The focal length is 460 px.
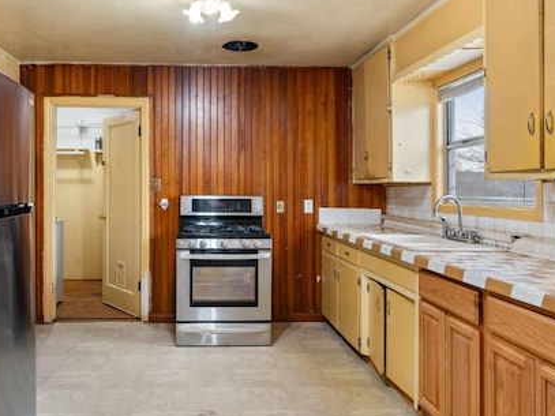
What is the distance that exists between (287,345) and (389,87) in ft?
7.16

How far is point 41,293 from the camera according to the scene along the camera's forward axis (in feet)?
13.3

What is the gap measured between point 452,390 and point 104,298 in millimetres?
3737

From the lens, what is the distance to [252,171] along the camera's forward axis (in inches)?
171

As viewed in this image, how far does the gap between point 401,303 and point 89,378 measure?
6.71 ft

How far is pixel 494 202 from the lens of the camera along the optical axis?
2974 millimetres

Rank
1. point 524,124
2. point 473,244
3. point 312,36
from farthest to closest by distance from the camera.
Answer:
1. point 312,36
2. point 473,244
3. point 524,124

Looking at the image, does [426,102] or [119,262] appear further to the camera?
[119,262]

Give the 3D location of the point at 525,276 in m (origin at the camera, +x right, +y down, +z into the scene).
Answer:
(0.93, 0.26, 1.88)

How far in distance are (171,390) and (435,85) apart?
2887 mm

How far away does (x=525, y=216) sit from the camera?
259 cm

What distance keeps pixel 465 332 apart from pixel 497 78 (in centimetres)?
118

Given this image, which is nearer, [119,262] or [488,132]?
[488,132]

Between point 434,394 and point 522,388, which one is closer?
point 522,388

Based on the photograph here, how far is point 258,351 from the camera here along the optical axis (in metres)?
3.59

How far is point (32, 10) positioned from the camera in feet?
9.38

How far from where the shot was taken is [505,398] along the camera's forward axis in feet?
5.95

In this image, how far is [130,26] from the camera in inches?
127

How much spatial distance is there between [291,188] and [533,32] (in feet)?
8.53

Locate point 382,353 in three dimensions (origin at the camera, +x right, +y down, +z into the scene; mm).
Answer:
(649, 922, 2989)

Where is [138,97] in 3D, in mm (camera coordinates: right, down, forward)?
(-1303, -1031, 4164)

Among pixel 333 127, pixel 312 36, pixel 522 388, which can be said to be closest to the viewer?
pixel 522 388

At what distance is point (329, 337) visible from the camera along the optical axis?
3983 millimetres
